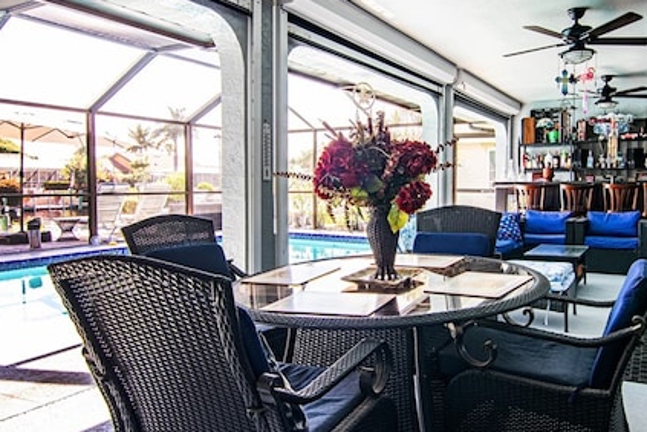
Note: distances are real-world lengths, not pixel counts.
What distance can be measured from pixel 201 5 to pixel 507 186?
281 inches

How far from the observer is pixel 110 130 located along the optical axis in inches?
382

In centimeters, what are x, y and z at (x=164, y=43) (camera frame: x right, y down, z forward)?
(-203, -224, 711)

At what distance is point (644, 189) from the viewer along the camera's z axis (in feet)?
25.0

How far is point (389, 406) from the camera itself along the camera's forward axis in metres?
1.80

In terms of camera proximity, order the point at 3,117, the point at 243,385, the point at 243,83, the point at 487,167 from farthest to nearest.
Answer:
the point at 487,167
the point at 3,117
the point at 243,83
the point at 243,385

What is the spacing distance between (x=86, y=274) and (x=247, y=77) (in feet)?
9.26

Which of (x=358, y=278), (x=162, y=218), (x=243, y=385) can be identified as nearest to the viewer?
(x=243, y=385)

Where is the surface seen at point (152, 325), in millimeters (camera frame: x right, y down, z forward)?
(-400, 258, 1332)

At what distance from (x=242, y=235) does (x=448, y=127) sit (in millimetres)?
4295

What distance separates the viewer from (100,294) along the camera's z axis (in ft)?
4.42

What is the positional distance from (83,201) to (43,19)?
346 cm

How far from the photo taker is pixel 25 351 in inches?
161

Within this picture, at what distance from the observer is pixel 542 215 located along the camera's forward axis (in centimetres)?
697

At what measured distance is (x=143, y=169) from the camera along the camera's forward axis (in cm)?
1011

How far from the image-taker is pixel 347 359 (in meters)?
1.57

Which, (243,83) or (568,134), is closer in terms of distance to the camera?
(243,83)

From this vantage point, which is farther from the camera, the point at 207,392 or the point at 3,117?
the point at 3,117

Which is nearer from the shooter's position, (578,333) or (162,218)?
(162,218)

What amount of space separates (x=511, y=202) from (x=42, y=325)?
27.1ft

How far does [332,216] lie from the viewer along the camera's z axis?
2.33 m

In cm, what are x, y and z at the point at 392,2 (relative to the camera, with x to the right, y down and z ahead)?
(62, -190, 464)

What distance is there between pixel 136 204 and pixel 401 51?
6.29m
